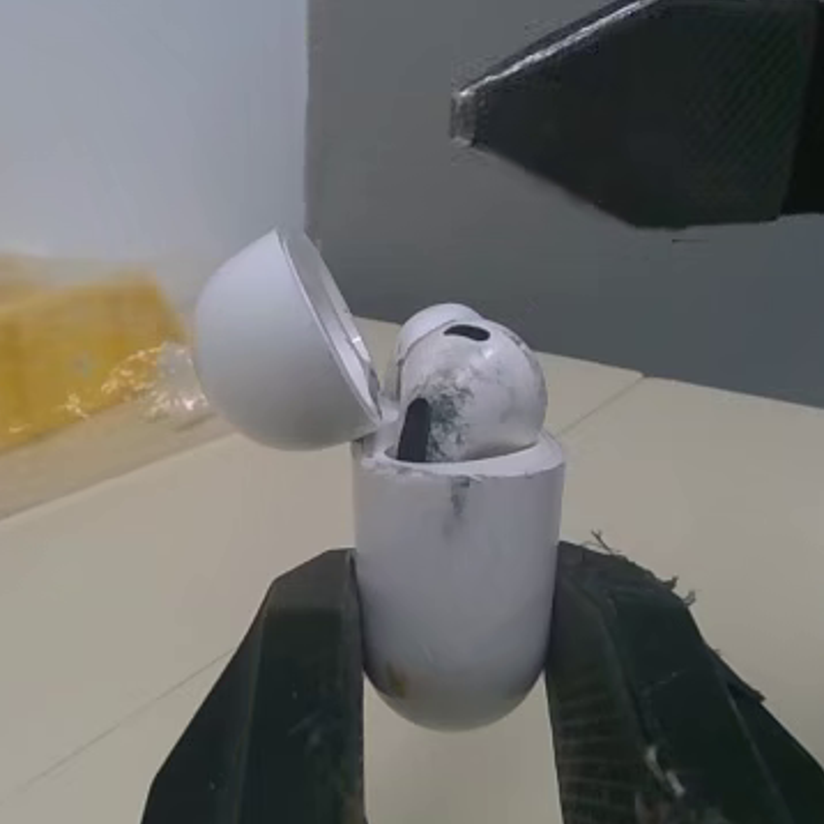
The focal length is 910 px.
Prompt: How wide is the domed white lid, so I know how far to open the claw, in mm?
Response: 15 mm

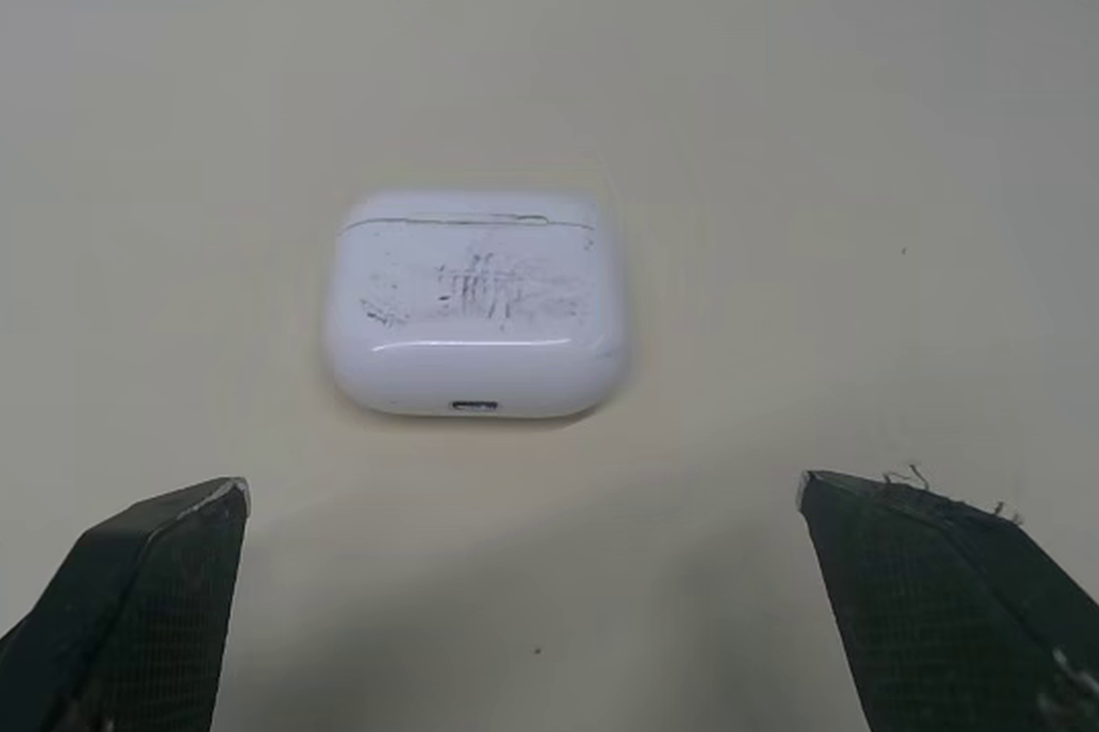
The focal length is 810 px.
Prompt: How wide is the case, so I know how far to open the claw, in mm?
Response: 47 mm

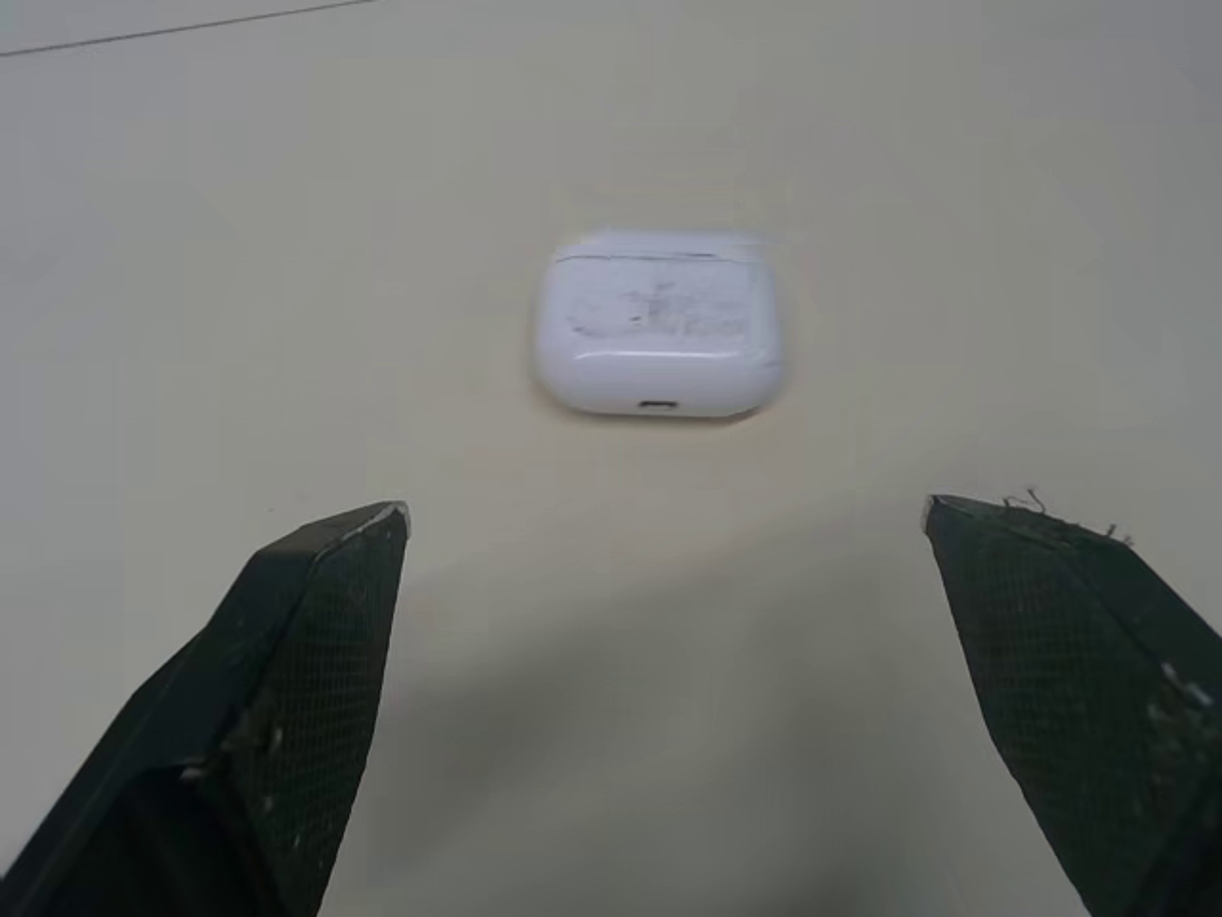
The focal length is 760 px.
Prompt: How wide is the earbud case, so I know how far to open the claw, in mm?
Response: 48 mm

